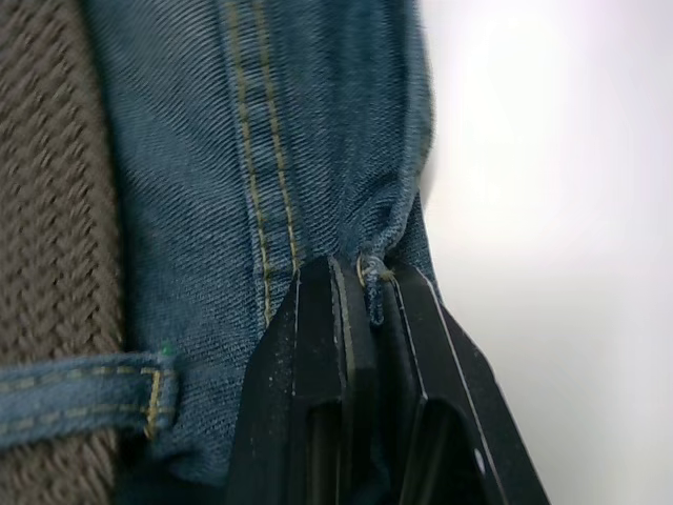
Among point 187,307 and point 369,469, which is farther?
point 187,307

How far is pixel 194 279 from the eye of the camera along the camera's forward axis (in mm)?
99

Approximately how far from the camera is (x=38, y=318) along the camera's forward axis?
87mm

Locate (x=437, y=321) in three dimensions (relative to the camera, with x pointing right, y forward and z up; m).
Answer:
(0.017, 0.068, -0.011)

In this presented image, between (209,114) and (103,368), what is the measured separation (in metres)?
0.06

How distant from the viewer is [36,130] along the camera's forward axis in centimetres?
9.9

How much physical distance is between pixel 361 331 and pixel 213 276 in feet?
0.15

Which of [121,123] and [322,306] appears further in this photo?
[121,123]

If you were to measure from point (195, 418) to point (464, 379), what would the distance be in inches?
2.25

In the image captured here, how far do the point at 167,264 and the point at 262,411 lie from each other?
0.06 metres

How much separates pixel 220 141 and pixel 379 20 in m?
0.05

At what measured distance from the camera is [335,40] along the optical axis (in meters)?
0.10

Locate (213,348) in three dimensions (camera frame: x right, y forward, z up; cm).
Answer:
(-2.7, 9.3, -2.2)

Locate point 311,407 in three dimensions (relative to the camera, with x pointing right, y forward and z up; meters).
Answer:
(-0.003, 0.055, -0.021)

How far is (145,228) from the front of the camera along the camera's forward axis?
101 mm

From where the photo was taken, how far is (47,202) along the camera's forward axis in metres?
0.10

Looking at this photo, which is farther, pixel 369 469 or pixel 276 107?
pixel 276 107

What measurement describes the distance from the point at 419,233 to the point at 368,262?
0.02 m

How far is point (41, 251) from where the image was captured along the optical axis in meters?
0.09

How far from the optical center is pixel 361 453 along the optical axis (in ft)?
0.20

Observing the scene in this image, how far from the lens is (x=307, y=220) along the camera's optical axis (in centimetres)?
10.1
